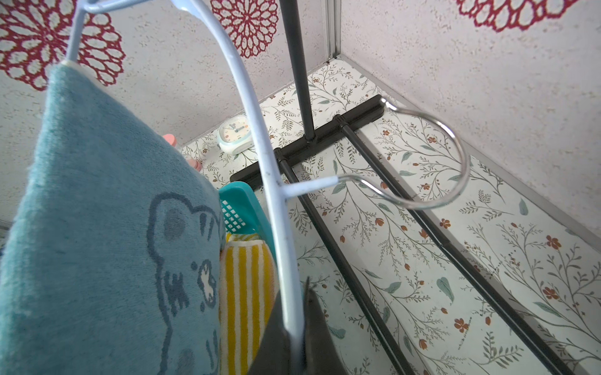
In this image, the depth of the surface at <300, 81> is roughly 34.8cm.
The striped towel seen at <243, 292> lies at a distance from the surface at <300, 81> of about 30.8cm.
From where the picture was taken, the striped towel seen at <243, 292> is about 27.0cm away.
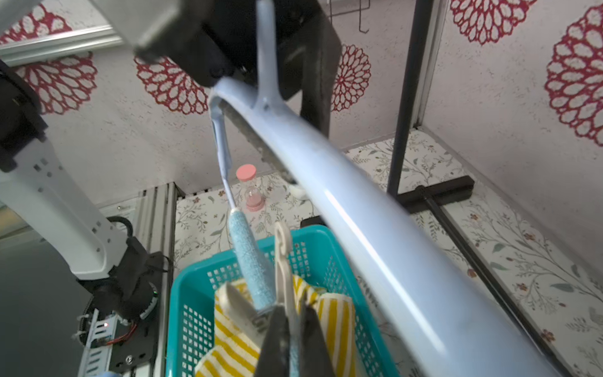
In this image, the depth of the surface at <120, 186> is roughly 71.8cm.
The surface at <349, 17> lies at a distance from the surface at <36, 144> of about 60.5cm.
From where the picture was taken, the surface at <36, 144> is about 29.7cm away.
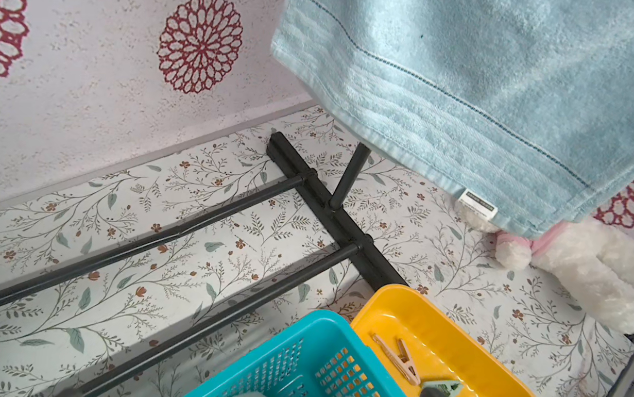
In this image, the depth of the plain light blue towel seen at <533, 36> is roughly 29.9cm.
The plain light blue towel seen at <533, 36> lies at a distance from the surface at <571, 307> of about 55.7cm.
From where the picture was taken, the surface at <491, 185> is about 36.6cm away.
